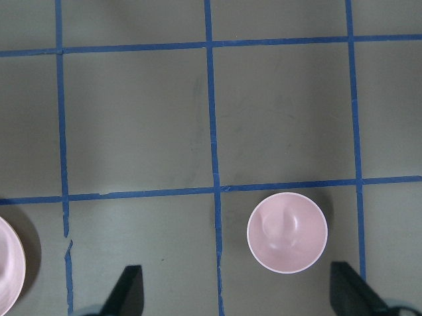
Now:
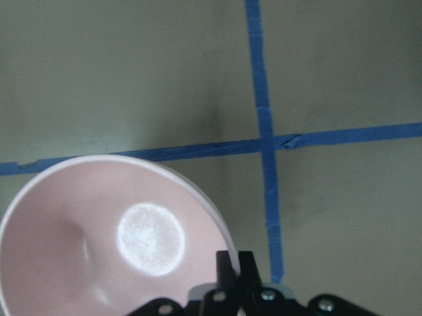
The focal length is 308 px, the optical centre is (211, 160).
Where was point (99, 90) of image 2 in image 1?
[142, 161]
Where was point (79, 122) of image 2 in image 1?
[131, 176]
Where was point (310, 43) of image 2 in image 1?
[236, 147]
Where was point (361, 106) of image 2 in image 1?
[257, 175]
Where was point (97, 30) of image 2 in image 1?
[143, 135]
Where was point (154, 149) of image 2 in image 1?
[166, 189]
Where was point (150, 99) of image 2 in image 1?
[165, 167]
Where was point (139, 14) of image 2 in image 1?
[163, 130]
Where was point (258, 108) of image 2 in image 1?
[213, 173]
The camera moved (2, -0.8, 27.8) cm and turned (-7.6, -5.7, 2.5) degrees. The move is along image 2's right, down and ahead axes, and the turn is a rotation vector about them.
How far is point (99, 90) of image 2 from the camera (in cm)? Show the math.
In image 1: (142, 161)
Lens distortion: small
Corrected for the turn = (142, 161) rotated by (7.6, 5.7, -2.5) degrees = (172, 123)
Disparity in x = 172 - 99 = 73 px
Pixels from centre = 172 - 211 = -39 px
Depth = (focal length × move right - pixels from centre × move ahead) / disparity = (308 × 2 - (-39) × 27.8) / 73 = (616 - (-1084.2)) / 73 = 1700.2 / 73 = 23.3 cm
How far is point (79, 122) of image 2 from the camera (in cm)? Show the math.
In image 1: (131, 176)
Lens distortion: small
Corrected for the turn = (131, 176) rotated by (7.6, 5.7, -2.5) degrees = (163, 138)
Disparity in x = 163 - 79 = 84 px
Pixels from centre = 163 - 211 = -48 px
Depth = (focal length × move right - pixels from centre × move ahead) / disparity = (308 × 2 - (-48) × 27.8) / 84 = (616 - (-1334.4)) / 84 = 1950.4 / 84 = 23.2 cm
